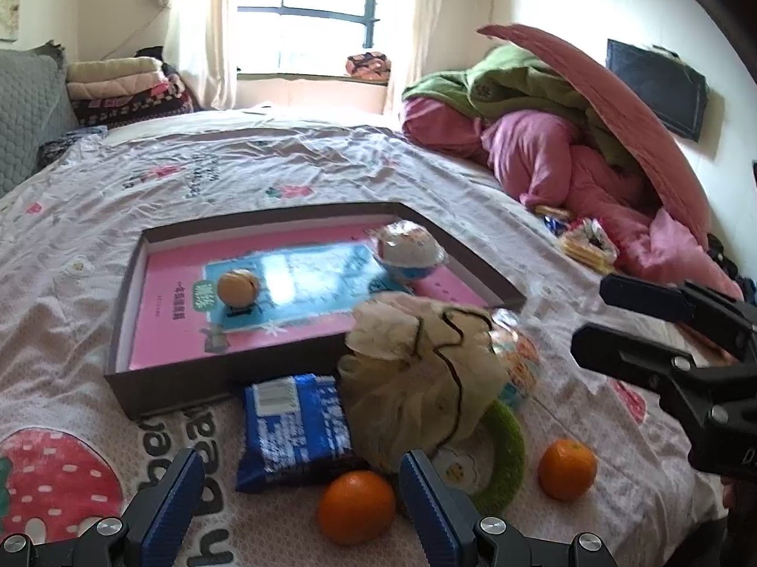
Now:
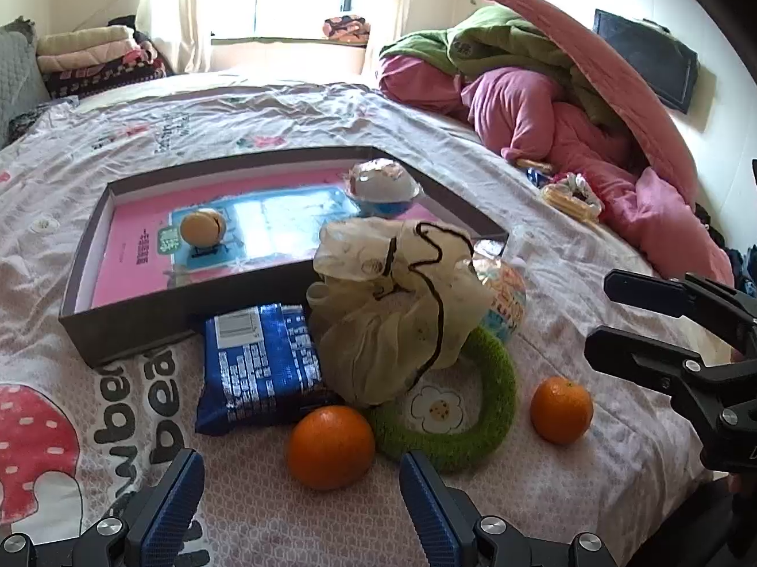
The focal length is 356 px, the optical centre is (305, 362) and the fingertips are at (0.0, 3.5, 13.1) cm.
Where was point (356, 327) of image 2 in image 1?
[384, 402]
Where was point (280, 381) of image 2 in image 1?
[314, 449]
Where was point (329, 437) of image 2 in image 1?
[355, 496]
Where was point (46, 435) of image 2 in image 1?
[90, 483]
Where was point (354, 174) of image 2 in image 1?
[381, 237]
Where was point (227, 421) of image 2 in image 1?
[264, 482]
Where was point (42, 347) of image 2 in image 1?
[82, 395]
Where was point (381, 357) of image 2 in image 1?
[405, 430]
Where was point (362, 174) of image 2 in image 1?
[390, 238]
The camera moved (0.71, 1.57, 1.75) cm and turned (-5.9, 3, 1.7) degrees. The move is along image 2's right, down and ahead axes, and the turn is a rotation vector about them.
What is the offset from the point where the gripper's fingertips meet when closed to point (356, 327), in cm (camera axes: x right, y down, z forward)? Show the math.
Match in image 1: (384, 402)
Lens distortion: small
Corrected for the turn = (384, 402) rotated by (5.9, -3, -1.7) degrees = (365, 363)
Shift in y = 363 - 327 = 36 px
Pixels from centre = 363 - 362 = 1 px
Depth = (focal length * move down - pixels from centre * move ahead) / shift = (356 * 1.57 - 1 * 1.75) / 36 = (558.92 - 1.75) / 36 = 557.17 / 36 = 15.5 cm
Right of the camera = (x - centre x) * depth / focal length = (356 - 305) * 15.5 / 356 = 2.2 cm
Down from the camera = (y - centre y) * depth / focal length = (327 - 362) * 15.5 / 356 = -1.5 cm
Offset = (right, down, depth) - fingertips = (2.2, -1.5, 15.5) - (0.0, 3.5, 13.1) = (2.2, -5.0, 2.4) cm
If I closed now, would that point be between the fingertips? no
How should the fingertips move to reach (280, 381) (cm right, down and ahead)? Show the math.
Match in image 1: (314, 449)
Lens distortion: small
Corrected for the turn = (314, 449) rotated by (5.9, -3, -1.7) degrees = (297, 411)
Shift in y = 411 - 381 = 30 px
Pixels from centre = 411 - 362 = 49 px
Depth = (focal length * move down - pixels from centre * move ahead) / shift = (356 * 1.57 - 49 * 1.75) / 30 = (558.92 - 85.75) / 30 = 473.17 / 30 = 15.8 cm
Right of the camera = (x - centre x) * depth / focal length = (280 - 305) * 15.8 / 356 = -1.1 cm
Down from the camera = (y - centre y) * depth / focal length = (381 - 362) * 15.8 / 356 = 0.8 cm
Offset = (right, down, depth) - fingertips = (-1.1, 0.8, 15.8) - (0.0, 3.5, 13.1) = (-1.1, -2.7, 2.7) cm
If I closed now, would that point be between the fingertips? no
